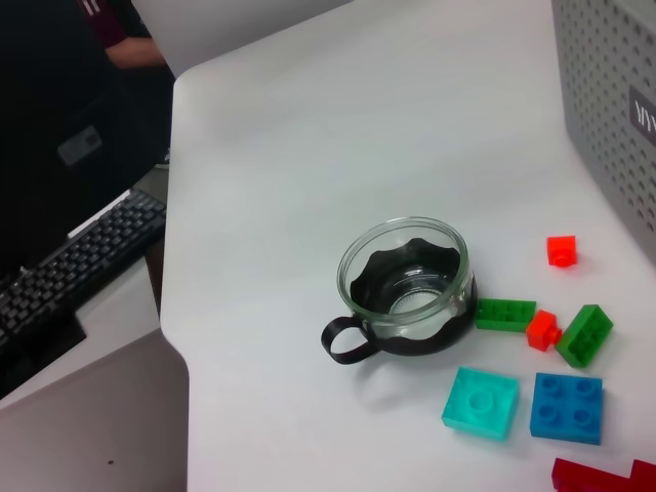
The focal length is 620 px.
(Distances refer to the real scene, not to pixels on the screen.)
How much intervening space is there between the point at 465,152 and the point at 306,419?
23.7 centimetres

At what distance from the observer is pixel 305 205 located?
1.622 ft

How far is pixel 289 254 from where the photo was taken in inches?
18.13

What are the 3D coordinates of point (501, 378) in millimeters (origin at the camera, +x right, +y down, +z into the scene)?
(86, 67, 322)

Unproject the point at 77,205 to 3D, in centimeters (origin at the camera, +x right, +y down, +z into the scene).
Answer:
(-33.0, -5.7, 80.4)

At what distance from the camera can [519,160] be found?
1.464ft

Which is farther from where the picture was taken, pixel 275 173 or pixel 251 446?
pixel 275 173

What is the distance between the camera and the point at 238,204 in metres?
0.526

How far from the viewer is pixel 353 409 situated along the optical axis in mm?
352

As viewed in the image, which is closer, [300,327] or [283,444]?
[283,444]

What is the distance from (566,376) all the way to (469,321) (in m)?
0.060

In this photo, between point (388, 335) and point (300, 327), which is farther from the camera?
point (300, 327)

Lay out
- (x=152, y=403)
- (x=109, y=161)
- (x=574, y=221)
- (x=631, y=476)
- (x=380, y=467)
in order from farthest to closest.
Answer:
(x=109, y=161) > (x=152, y=403) > (x=574, y=221) > (x=380, y=467) > (x=631, y=476)

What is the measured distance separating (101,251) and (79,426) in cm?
25.5

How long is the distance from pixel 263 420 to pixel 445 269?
5.53 inches

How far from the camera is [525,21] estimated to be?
56.8cm

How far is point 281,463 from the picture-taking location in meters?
0.342

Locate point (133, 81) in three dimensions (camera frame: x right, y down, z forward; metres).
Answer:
(-0.252, -0.212, 0.786)

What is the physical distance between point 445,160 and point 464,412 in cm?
21.9

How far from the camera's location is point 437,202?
446mm

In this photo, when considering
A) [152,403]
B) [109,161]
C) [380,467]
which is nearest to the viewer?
[380,467]

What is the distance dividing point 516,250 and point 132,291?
0.558 m

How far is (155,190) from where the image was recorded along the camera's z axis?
92.6cm
